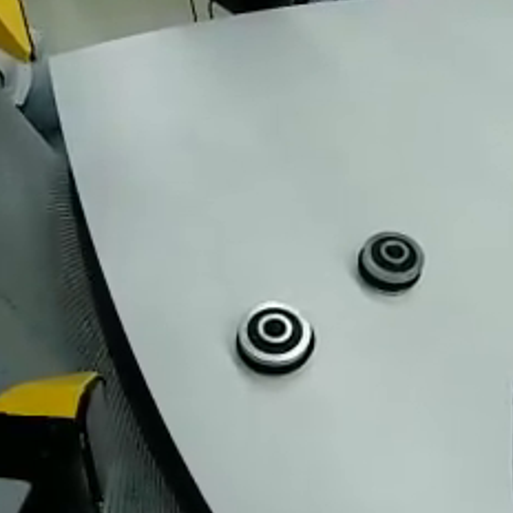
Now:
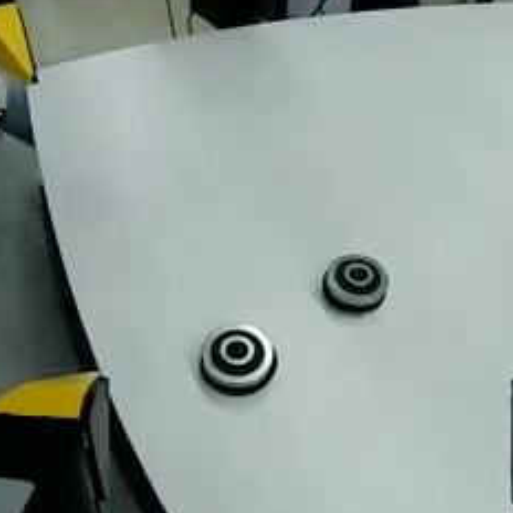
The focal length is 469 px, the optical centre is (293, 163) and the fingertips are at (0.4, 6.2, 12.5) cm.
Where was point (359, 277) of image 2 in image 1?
[395, 254]
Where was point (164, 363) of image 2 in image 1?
[199, 342]
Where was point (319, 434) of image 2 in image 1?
[356, 414]
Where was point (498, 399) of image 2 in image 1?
[506, 397]
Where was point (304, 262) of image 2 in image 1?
[336, 240]
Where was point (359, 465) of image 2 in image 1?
[396, 446]
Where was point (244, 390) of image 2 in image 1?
[280, 370]
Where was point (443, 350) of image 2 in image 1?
[476, 330]
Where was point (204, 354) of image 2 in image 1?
[241, 332]
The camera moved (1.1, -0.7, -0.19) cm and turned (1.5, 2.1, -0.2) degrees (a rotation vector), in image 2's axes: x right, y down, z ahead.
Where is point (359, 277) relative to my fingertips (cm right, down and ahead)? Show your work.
Same point in image 1: (395, 254)
Lens distortion: too large to triangulate
Depth ≈ 30.4 cm
Right of the camera ≈ 4.4 cm
Down from the camera ≈ 7.6 cm
From the fingertips = (right, down, depth) - fingertips = (4.4, 7.6, 30.4) - (0.4, 6.2, 12.5) = (4.0, 1.4, 17.9) cm
If I closed now, would that point be between the fingertips? no
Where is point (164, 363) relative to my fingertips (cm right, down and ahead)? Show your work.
Same point in image 1: (199, 342)
Lens distortion: too large to triangulate
Depth ≈ 25.9 cm
Right of the camera ≈ -7.8 cm
Down from the camera ≈ 12.2 cm
From the fingertips = (right, down, depth) - fingertips = (-7.8, 12.2, 25.9) - (0.4, 6.2, 12.5) = (-8.2, 6.0, 13.4) cm
If I closed now, would that point be between the fingertips? no
